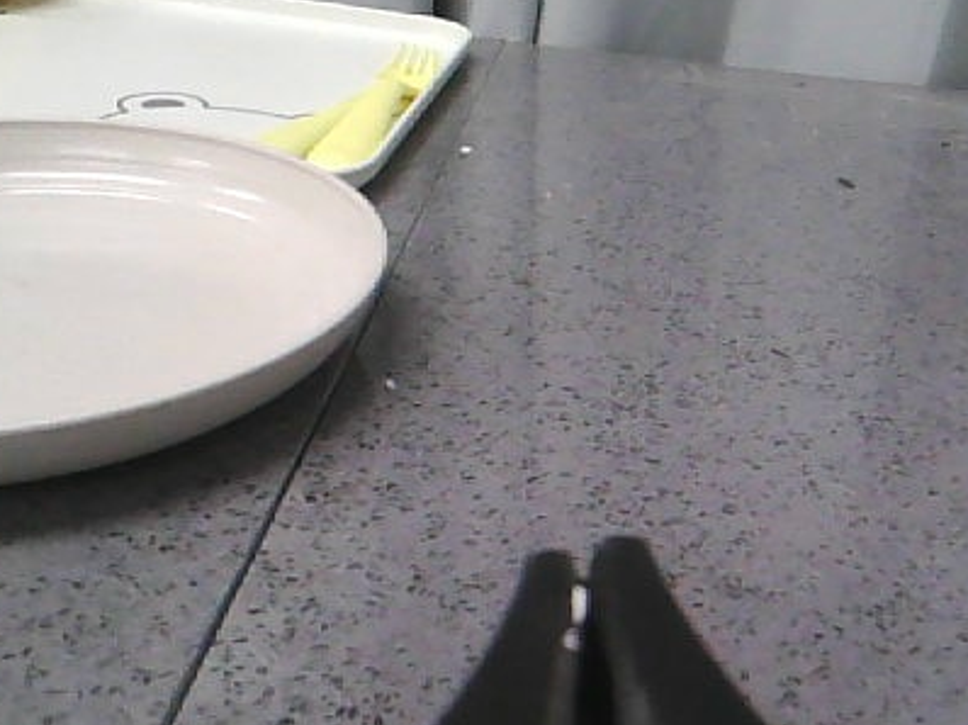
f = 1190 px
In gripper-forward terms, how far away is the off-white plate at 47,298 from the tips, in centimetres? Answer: 22.0 cm
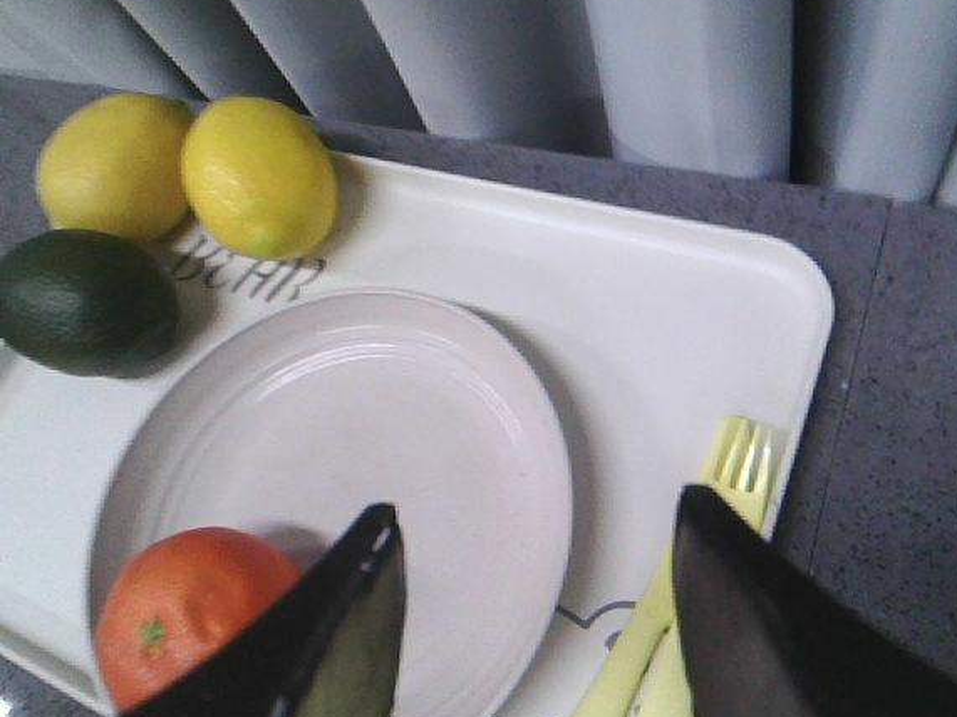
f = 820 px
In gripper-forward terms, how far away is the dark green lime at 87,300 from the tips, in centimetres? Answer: 23.1 cm
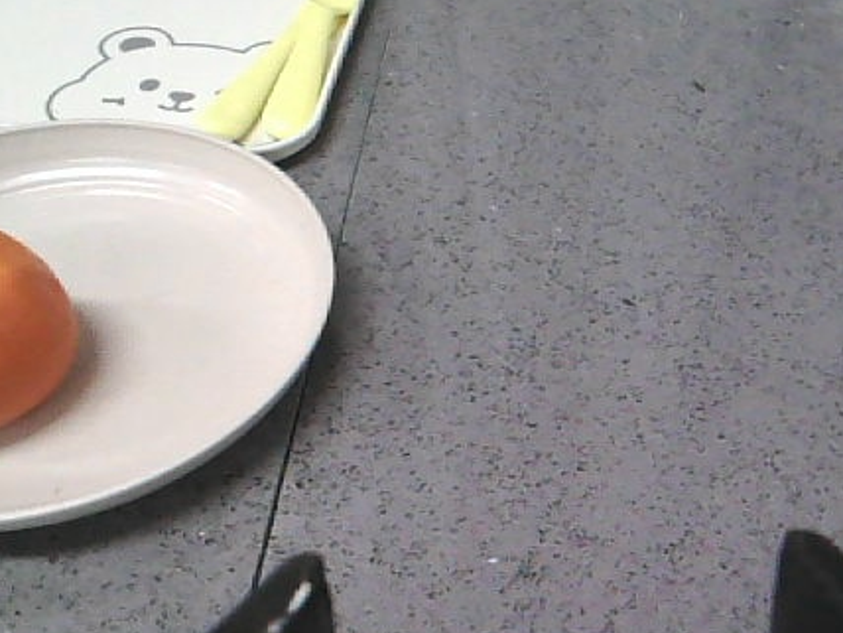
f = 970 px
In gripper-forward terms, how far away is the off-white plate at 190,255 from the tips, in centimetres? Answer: 28.4 cm
